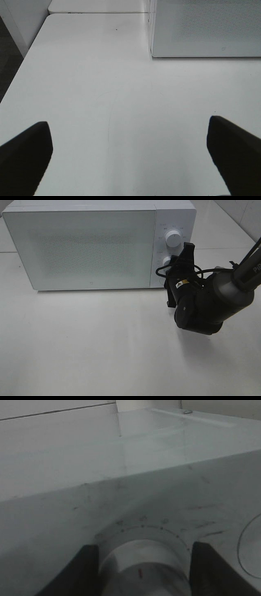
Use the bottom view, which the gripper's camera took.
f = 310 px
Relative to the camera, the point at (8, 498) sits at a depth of 11.7cm.
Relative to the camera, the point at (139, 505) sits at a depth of 12.4cm.
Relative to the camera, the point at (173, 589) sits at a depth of 11.8cm.
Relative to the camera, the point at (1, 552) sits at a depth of 12.1cm.
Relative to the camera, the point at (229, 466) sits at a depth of 12.7cm.
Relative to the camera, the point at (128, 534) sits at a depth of 12.7cm.
